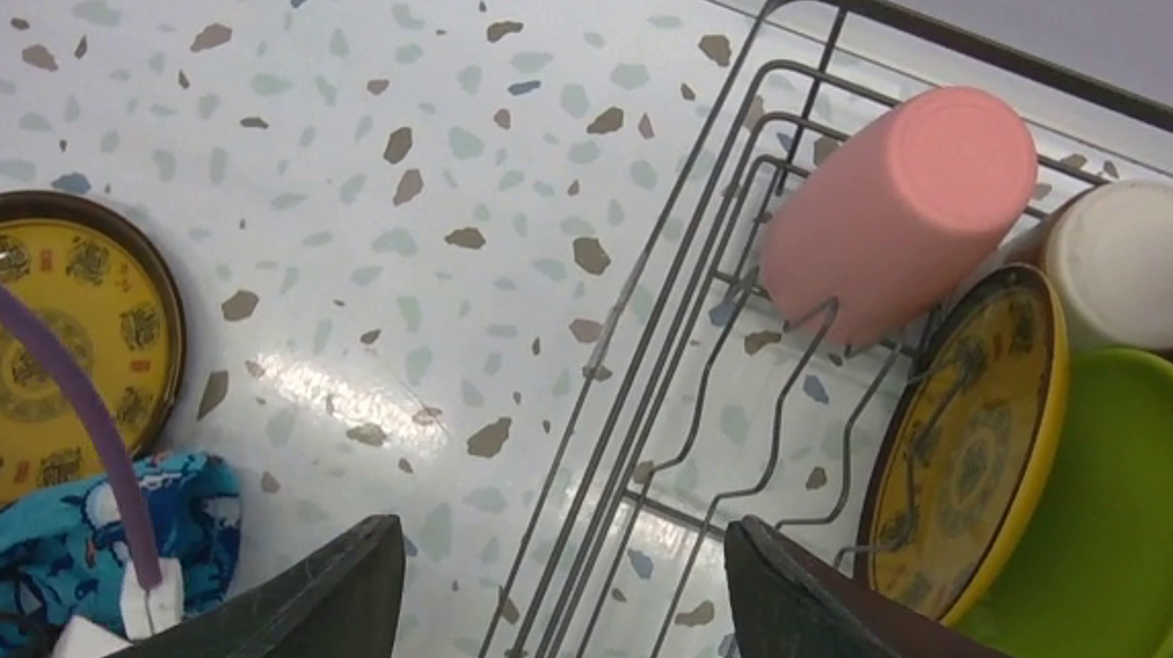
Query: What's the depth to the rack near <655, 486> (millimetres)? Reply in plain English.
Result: The range from the camera to the rack near <655, 486> is 383 millimetres.
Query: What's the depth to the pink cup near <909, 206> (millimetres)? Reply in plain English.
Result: The range from the camera to the pink cup near <909, 206> is 266 millimetres.
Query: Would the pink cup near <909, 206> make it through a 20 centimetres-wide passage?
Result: Yes.
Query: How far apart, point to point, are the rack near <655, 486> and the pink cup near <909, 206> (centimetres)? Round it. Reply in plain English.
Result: Measured point to point, the rack near <655, 486> and the pink cup near <909, 206> are 17 centimetres apart.
